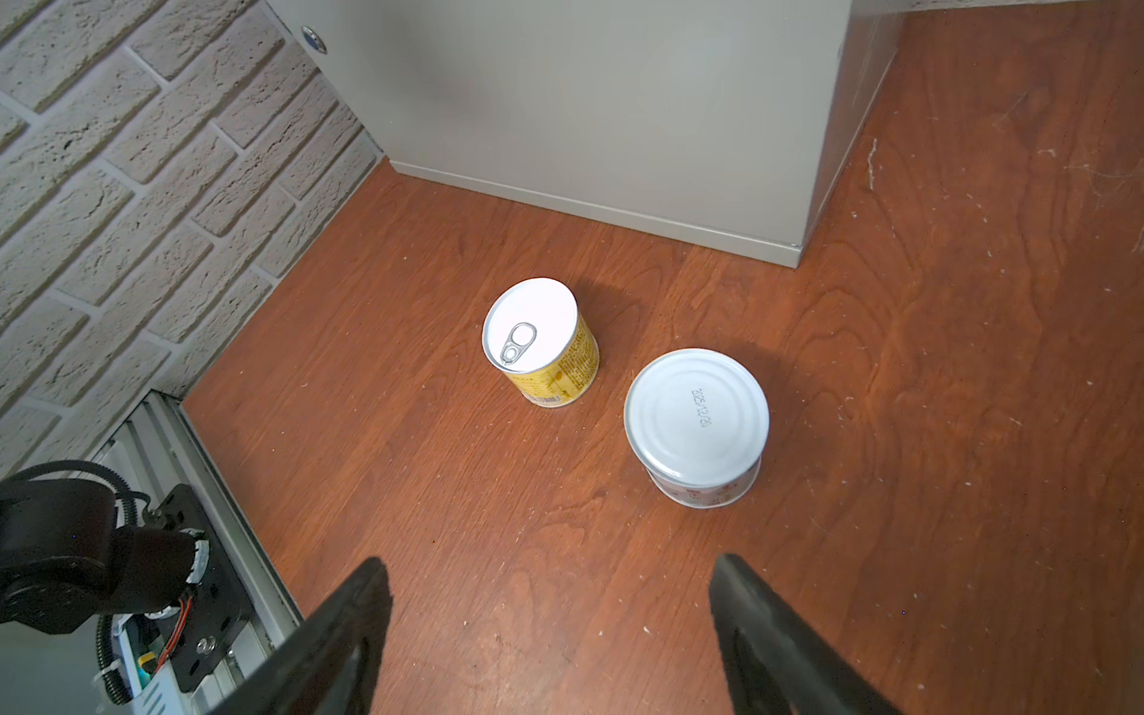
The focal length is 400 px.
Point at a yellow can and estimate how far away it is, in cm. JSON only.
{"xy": [540, 343], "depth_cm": 28.4}
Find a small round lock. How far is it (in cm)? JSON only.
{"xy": [314, 37], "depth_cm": 41.7}
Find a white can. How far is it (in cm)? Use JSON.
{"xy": [696, 414], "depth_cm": 22.2}
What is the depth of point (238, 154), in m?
0.56
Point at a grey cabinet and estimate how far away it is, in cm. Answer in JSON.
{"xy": [618, 112], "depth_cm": 27.8}
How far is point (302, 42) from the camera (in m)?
0.44
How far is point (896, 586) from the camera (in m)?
0.21
